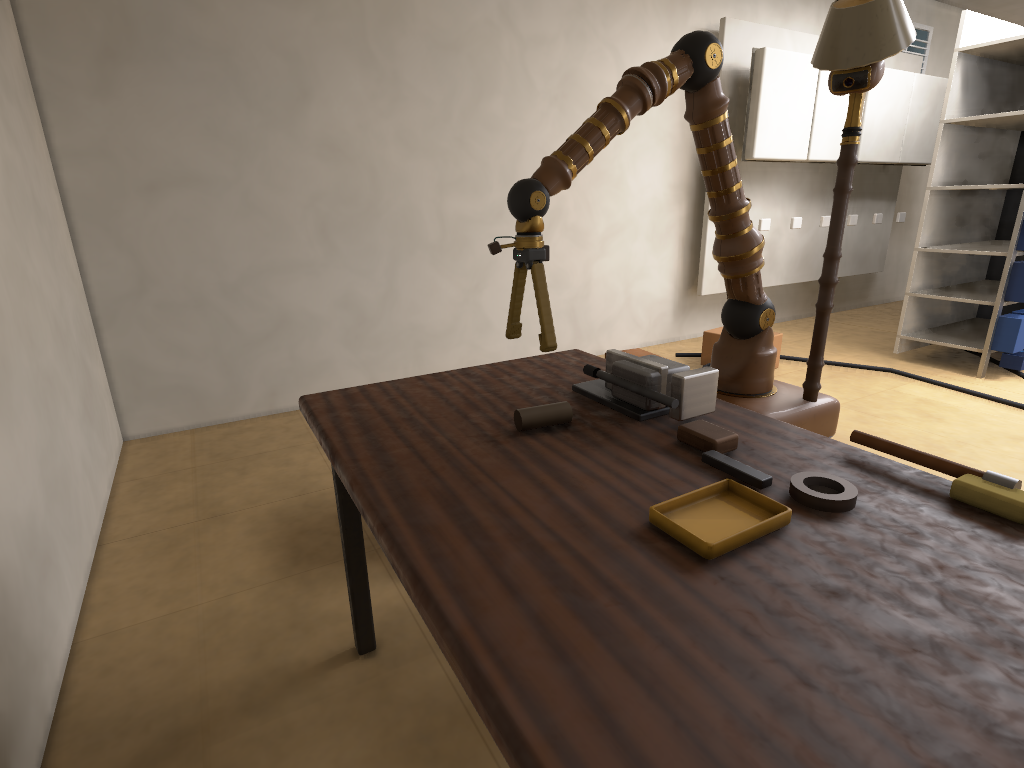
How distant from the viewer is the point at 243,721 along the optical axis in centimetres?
143.8

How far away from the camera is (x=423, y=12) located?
11.123ft

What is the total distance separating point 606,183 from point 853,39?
10.626 ft

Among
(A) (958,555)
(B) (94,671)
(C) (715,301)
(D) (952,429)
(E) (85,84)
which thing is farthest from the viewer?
(C) (715,301)

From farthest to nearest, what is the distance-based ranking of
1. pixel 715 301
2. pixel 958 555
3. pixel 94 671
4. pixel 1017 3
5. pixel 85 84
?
pixel 1017 3
pixel 715 301
pixel 85 84
pixel 94 671
pixel 958 555

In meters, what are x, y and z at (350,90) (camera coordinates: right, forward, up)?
(-0.963, 3.304, 1.750)

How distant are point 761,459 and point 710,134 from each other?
83.2 cm

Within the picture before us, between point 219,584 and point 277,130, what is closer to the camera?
point 219,584

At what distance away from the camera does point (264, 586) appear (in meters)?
1.950

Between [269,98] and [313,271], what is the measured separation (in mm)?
975

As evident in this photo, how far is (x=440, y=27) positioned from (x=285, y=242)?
5.436ft

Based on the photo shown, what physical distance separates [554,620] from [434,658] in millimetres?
1144

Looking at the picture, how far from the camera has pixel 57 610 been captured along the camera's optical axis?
1642 millimetres

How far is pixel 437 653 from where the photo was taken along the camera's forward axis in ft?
5.394

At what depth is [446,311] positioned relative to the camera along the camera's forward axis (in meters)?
3.984

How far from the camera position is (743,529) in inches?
30.58

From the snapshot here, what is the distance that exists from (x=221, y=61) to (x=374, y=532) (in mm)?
3156

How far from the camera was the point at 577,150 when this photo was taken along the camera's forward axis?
122.4cm

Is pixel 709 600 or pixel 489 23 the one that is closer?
pixel 709 600

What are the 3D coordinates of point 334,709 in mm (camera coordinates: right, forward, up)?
(-470, 1467, -862)

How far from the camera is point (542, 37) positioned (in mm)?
3804

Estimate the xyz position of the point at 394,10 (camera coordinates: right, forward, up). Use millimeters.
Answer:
(-702, 3308, 2230)

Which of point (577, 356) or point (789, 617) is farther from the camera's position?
point (577, 356)
